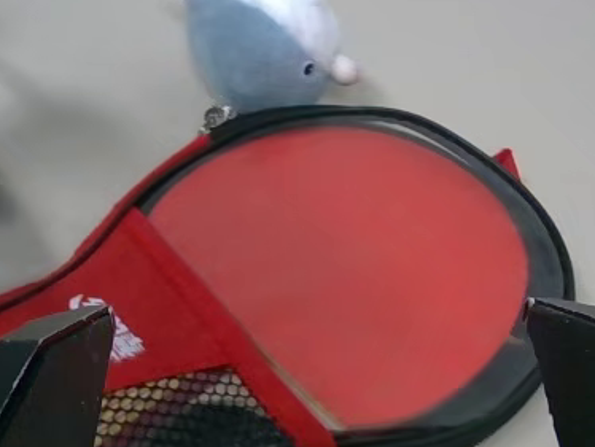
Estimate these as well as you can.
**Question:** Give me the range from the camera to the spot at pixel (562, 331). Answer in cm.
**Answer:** approx. 9.3 centimetres

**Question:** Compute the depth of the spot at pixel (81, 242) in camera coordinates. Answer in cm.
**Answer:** approx. 23.0 centimetres

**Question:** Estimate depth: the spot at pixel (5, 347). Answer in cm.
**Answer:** approx. 7.3 centimetres

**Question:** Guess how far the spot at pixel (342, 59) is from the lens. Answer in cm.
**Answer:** approx. 26.0 centimetres

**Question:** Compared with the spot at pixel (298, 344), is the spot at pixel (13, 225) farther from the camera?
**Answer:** yep

